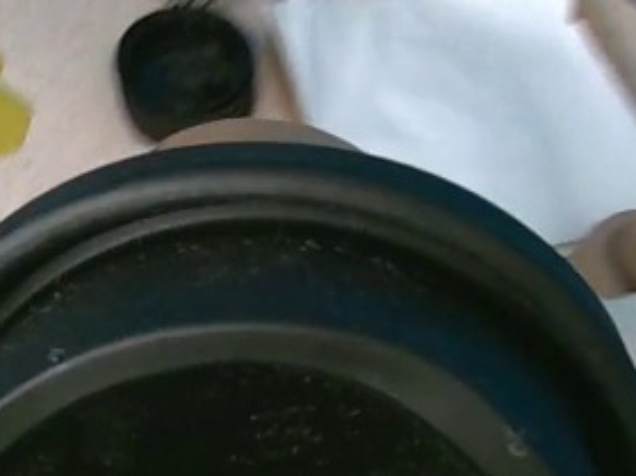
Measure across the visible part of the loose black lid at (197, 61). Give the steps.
True size ≈ 8.6 cm
Opposite edges: (120, 82), (252, 47)
Apparent size = sqrt((252 - 120)^2 + (82 - 47)^2) = 137 px
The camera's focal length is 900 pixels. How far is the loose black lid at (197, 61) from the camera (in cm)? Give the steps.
Depth = focal length * true size / apparent size = 900 * 8.6 / 137 = 56.5 cm
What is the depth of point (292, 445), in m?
0.080
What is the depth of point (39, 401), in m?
0.075
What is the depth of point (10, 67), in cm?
61.2
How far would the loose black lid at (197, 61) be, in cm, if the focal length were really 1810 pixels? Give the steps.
Depth = focal length * true size / apparent size = 1810 * 8.6 / 137 = 113.6 cm
